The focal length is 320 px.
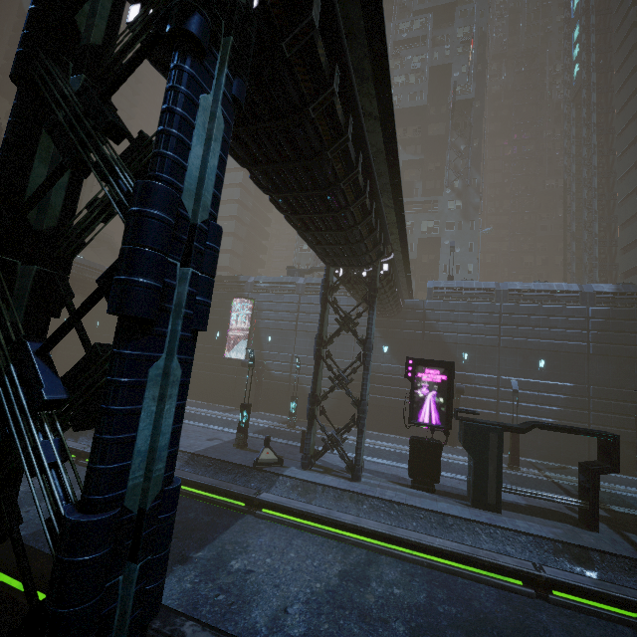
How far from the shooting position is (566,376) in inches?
961

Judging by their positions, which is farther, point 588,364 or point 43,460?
point 588,364

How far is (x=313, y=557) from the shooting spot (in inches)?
413

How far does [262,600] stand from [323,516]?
3983 mm

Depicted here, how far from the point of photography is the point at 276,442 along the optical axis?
66.9 feet

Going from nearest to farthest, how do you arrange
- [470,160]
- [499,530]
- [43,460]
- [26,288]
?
[43,460], [26,288], [499,530], [470,160]

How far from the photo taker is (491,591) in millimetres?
9805

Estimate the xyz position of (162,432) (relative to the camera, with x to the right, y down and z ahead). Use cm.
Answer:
(-160, 117, 328)

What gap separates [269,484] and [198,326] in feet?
43.8

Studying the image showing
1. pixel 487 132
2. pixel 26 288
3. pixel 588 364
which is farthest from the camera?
pixel 487 132

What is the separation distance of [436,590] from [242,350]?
26609 mm

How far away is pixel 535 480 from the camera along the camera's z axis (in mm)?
18594

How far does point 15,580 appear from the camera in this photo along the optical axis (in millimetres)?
7773

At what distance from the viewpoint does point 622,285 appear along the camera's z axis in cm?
2500

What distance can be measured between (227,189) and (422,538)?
188ft

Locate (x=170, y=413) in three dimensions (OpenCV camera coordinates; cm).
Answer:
(-157, 101, 337)

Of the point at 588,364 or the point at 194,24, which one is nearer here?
the point at 194,24

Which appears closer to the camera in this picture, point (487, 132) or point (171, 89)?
point (171, 89)

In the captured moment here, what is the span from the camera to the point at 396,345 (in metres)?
28.7

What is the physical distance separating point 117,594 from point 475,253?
150 feet

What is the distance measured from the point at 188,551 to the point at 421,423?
35.0 feet

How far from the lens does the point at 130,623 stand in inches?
120

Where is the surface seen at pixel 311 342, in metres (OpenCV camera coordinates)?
(-0.73, 2.39, 31.17)
